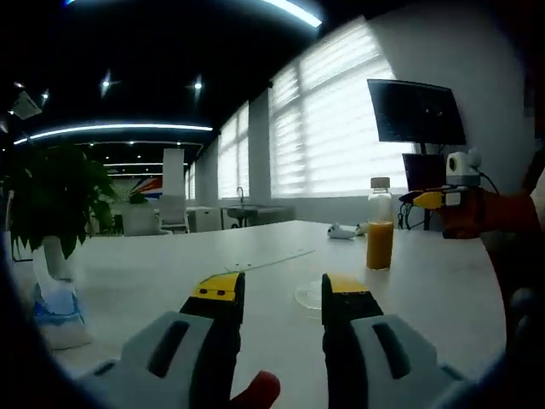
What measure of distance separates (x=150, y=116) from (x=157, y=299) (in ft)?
14.208

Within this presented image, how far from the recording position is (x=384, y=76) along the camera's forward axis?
1123 millimetres

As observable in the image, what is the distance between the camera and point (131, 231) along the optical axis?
1701mm

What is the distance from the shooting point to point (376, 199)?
0.377m

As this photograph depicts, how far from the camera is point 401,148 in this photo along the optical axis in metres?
1.124

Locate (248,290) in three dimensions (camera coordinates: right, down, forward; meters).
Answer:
(-0.064, 0.201, 0.343)

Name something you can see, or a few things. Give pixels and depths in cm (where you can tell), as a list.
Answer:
- flat clear sheet [268, 259]
- Petri dish [308, 295]: 31.3 cm
- potted plant [47, 204]
- bottle [380, 223]: 36.7 cm
- white table [153, 273]: 38.4 cm
- tissue box [53, 313]

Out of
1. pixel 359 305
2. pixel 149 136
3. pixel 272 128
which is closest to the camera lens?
pixel 359 305

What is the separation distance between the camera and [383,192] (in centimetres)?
37.2

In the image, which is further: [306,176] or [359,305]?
[306,176]

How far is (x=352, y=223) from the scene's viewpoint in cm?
149.3

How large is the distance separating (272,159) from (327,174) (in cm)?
99.9

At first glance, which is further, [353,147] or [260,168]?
[260,168]

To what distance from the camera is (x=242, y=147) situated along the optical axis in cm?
330.9

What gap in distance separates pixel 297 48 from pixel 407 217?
8.609ft

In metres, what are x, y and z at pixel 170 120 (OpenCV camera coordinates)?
(-2.559, -1.804, 3.450)

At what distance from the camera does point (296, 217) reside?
209.8 centimetres

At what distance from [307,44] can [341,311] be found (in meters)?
2.801
